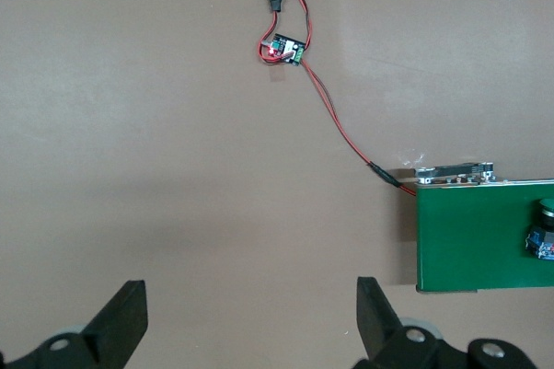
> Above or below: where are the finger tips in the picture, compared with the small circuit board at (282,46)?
below
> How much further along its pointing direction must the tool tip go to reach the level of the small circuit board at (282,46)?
roughly 38.9 centimeters
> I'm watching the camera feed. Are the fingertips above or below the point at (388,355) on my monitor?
above
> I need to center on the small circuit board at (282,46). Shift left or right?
right
